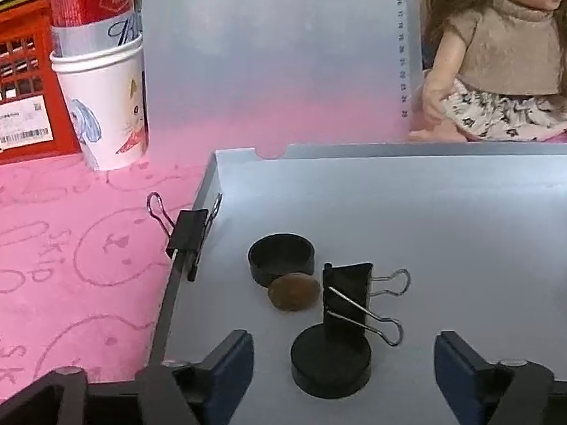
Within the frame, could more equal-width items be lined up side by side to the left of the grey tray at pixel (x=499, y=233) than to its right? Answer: Yes.
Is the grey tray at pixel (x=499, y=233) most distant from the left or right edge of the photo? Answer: Left.
